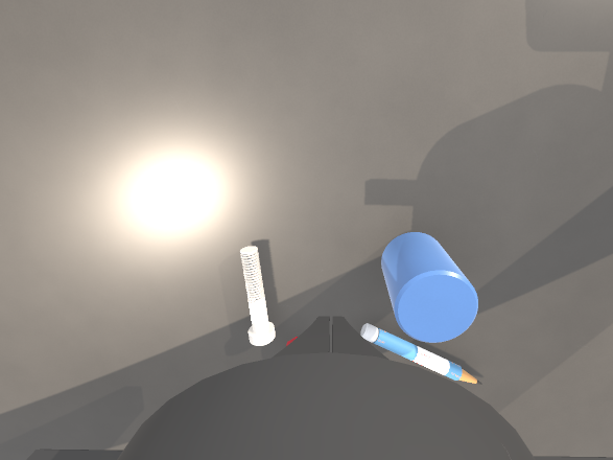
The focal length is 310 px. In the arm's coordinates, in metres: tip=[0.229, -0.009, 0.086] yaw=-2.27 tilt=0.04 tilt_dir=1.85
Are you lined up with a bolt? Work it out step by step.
Bolt: pixel (256, 298)
Where the gripper would land: (335, 246)
Gap right in the image ≈ -0.044 m
Gap up in the image ≈ -0.028 m
Image right, in the arm's axes = (cos(yaw), sin(yaw)) = (cos(-2.27), sin(-2.27)) = (-0.644, -0.765)
Image up, in the arm's axes = (-sin(yaw), cos(yaw)) = (0.765, -0.644)
Move = gap right · image right + gap up · image up = -0.044 · (-0.644, -0.765) + (-0.028) · (0.765, -0.644) = (0.007, 0.052) m
Goal = tip + move = (0.229, -0.009) + (0.007, 0.052) = (0.236, 0.043) m
Length of the move = √(0.007² + 0.052²) = 0.052 m
Lined up (within 0.02 m)? 0.052 ≥ 0.02, so no
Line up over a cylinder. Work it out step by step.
Cylinder: pixel (427, 289)
Where the gripper would land: (335, 246)
Gap right in the image ≈ 0.040 m
Gap up in the image ≈ 0.002 m
Image right, in the arm's axes = (cos(yaw), sin(yaw)) = (cos(-2.27), sin(-2.27)) = (-0.644, -0.765)
Image up, in the arm's axes = (-sin(yaw), cos(yaw)) = (0.765, -0.644)
Move = gap right · image right + gap up · image up = 0.040 · (-0.644, -0.765) + 0.002 · (0.765, -0.644) = (-0.024, -0.032) m
Goal = tip + move = (0.229, -0.009) + (-0.024, -0.032) = (0.205, -0.041) m
Length of the move = √((-0.024)² + (-0.032)²) = 0.040 m
Lined up to begin with (within 0.02 m)? 0.040 ≥ 0.02, so no
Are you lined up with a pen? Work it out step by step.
Pen: pixel (416, 353)
Where the gripper would land: (335, 246)
Gap right in the image ≈ 0.051 m
Gap up in the image ≈ -0.065 m
Image right, in the arm's axes = (cos(yaw), sin(yaw)) = (cos(-2.27), sin(-2.27)) = (-0.644, -0.765)
Image up, in the arm's axes = (-sin(yaw), cos(yaw)) = (0.765, -0.644)
Move = gap right · image right + gap up · image up = 0.051 · (-0.644, -0.765) + (-0.065) · (0.765, -0.644) = (-0.083, 0.003) m
Goal = tip + move = (0.229, -0.009) + (-0.083, 0.003) = (0.146, -0.006) m
Length of the move = √((-0.083)² + 0.003²) = 0.083 m
Lined up (within 0.02 m)? 0.083 ≥ 0.02, so no
